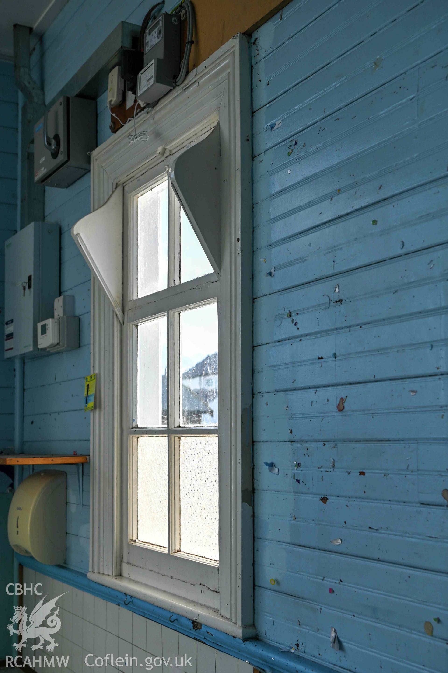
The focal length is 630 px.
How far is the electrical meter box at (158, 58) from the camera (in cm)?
214.5
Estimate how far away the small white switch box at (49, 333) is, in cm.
295.7
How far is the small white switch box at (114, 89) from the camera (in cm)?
256.1
